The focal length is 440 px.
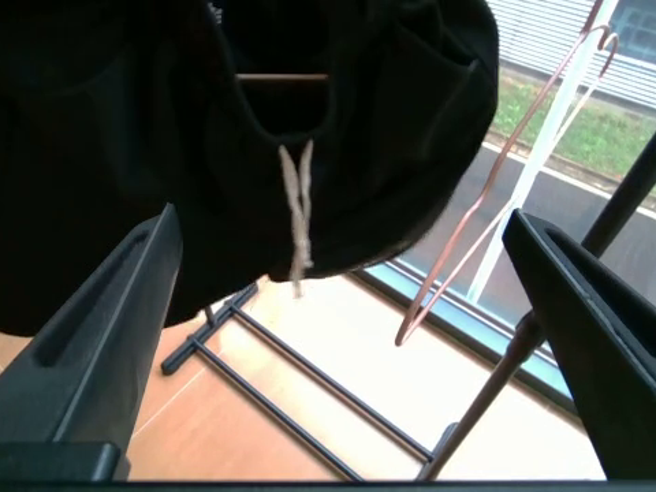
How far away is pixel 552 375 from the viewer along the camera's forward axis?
121.0 cm

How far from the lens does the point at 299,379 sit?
1259 mm

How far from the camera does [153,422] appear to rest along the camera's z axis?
3.816ft

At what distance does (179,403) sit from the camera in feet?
3.939

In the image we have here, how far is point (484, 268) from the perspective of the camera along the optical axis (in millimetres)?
1160

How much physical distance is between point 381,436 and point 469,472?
0.757 feet

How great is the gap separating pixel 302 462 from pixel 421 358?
443 mm

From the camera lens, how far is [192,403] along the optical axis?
1203mm

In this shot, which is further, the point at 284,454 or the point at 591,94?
the point at 284,454

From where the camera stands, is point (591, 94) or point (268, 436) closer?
point (591, 94)

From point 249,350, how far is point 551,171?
0.919 metres

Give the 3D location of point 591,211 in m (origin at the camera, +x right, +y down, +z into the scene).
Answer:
(0.520, -0.069, 0.892)

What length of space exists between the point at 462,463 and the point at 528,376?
0.300 metres

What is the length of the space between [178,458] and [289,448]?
0.927 ft

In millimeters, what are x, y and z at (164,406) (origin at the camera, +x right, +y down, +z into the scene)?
(-449, 441, 1192)

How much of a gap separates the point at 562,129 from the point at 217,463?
3.530 feet

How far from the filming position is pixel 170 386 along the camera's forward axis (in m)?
1.232

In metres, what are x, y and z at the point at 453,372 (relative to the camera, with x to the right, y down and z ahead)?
(0.356, 0.363, 1.282)

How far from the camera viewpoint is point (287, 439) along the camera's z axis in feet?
3.793

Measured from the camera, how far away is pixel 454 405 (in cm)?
122.3
